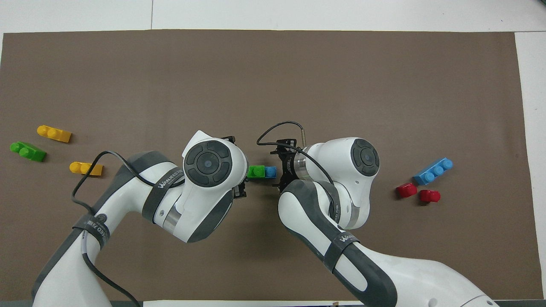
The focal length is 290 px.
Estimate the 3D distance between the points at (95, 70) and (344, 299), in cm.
99.3
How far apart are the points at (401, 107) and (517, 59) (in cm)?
38.4
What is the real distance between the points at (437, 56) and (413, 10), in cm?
16.3
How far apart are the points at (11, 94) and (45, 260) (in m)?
0.505
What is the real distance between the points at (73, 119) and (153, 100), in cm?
24.7
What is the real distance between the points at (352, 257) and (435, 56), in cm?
75.5
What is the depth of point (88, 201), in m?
0.842
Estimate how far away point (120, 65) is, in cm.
88.6
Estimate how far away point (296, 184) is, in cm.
51.4
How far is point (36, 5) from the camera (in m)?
0.922
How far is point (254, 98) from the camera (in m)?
0.879
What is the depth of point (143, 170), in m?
0.451
